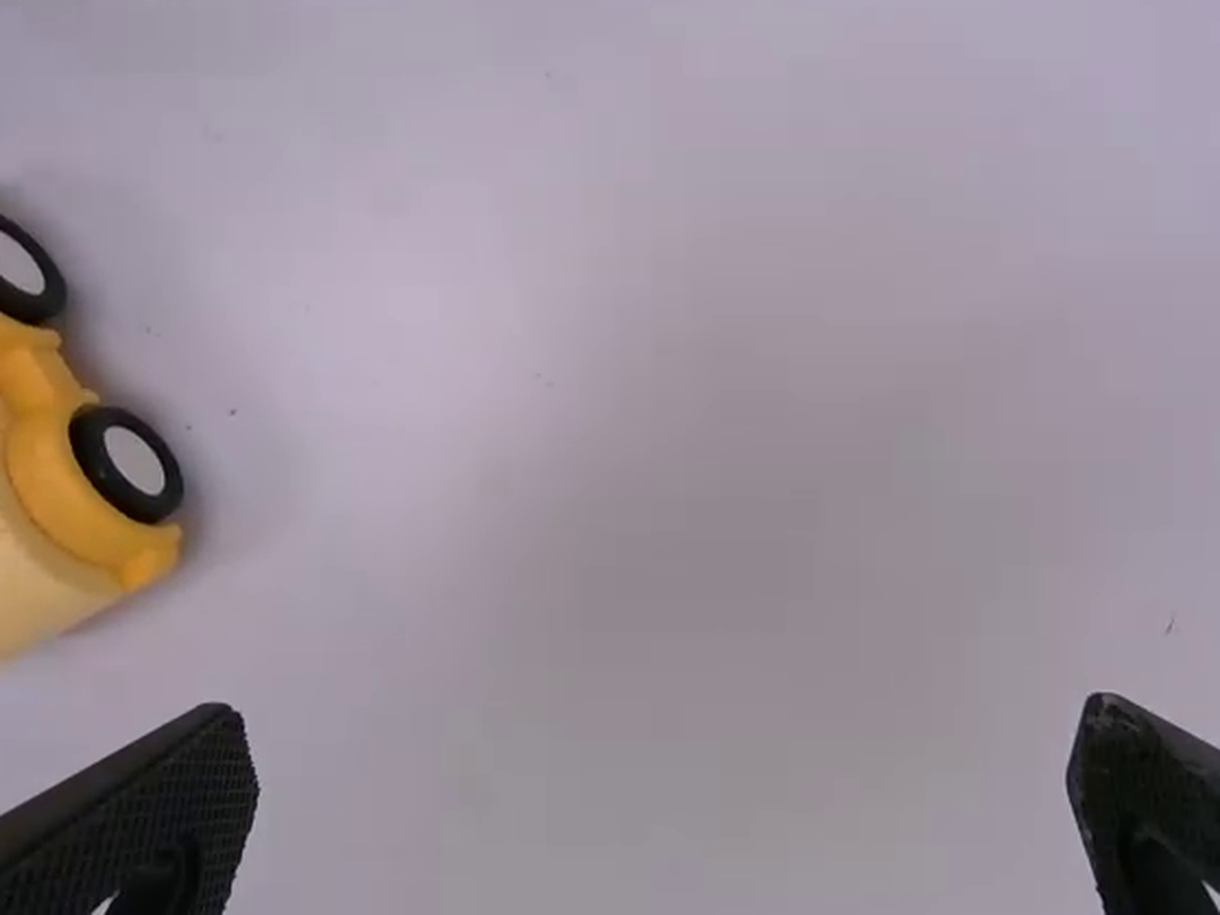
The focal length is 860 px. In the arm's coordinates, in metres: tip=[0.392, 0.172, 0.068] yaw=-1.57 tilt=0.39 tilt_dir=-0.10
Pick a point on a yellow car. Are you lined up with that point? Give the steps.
Yellow car: at (66, 485)
Where the gripper would land: (640, 560)
Error right in the picture ≈ -0.110 m
Error up in the picture ≈ 0.022 m
Picture right, in the arm's axes = (cos(yaw), sin(yaw)) = (cos(-1.57), sin(-1.57)) = (0.001, -1.000)
Picture up, in the arm's axes = (-sin(yaw), cos(yaw)) = (1.000, 0.001)
Move = error right × picture right + error up × picture up = -0.110 × (0.001, -1.000) + 0.022 × (1.000, 0.001) = (0.022, 0.110) m
Target = tip + move = (0.392, 0.172) + (0.022, 0.110) = (0.414, 0.282) m
Length of the move = √(0.022² + 0.110²) = 0.112 m
Lined up (within 0.02 m)? 0.112 ≥ 0.02, so no
